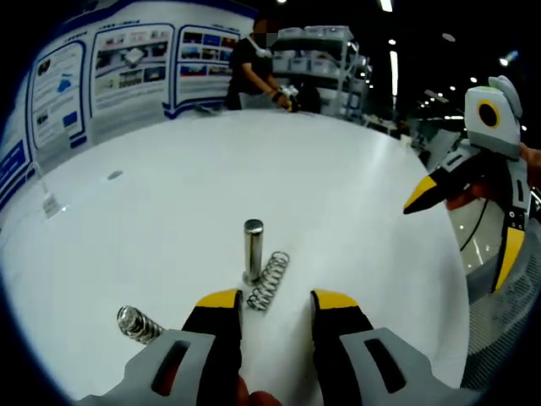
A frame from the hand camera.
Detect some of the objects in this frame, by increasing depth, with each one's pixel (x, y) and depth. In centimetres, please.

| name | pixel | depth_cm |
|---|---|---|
| silver metal pin | [254, 228] | 10.1 |
| metal spring | [261, 297] | 11.8 |
| white plastic bin | [325, 68] | 169.6 |
| white plastic bin | [299, 64] | 185.9 |
| white plastic bin | [281, 63] | 198.3 |
| white plastic bin | [359, 85] | 229.8 |

